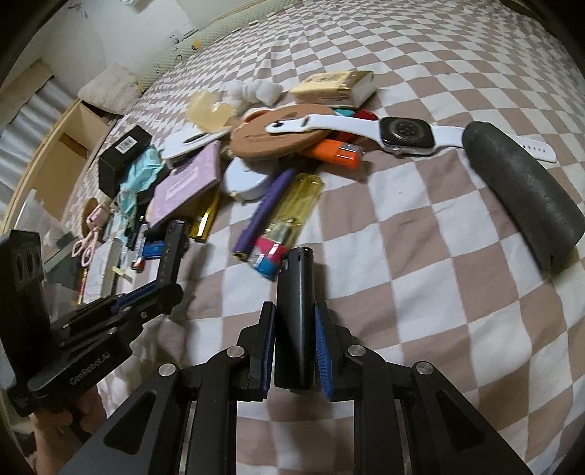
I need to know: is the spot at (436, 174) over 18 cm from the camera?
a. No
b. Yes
a
